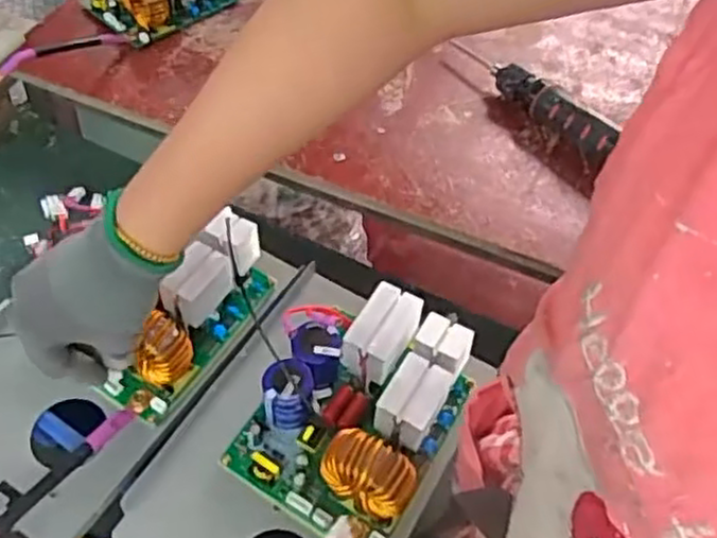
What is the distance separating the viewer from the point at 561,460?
0.984ft

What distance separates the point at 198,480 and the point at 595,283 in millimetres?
345

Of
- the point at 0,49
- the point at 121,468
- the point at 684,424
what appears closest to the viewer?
the point at 684,424

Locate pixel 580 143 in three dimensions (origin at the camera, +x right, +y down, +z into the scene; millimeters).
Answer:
(211, -122, 755)

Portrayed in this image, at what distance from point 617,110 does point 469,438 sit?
0.474 m

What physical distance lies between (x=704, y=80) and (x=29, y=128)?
752 millimetres

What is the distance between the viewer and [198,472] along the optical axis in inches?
20.69

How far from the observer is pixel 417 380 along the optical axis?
503mm

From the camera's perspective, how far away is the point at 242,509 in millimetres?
518

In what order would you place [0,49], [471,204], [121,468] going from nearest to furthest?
1. [121,468]
2. [471,204]
3. [0,49]

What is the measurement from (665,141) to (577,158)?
1.746ft

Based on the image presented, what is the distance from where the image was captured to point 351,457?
485mm

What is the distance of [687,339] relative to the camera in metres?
0.220

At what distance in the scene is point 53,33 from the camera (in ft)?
2.733

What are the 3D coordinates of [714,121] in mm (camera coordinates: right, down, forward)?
(100, -42, 224)

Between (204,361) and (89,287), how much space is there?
16.0 centimetres

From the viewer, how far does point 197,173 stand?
41.2 cm

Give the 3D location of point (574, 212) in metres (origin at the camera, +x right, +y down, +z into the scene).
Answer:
(0.192, -0.052, 0.710)

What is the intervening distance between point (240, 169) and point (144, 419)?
0.729ft

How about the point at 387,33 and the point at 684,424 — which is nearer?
the point at 684,424

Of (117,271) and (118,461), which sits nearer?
(117,271)

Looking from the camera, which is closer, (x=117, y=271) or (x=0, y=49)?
(x=117, y=271)

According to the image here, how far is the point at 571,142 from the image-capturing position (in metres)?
0.760
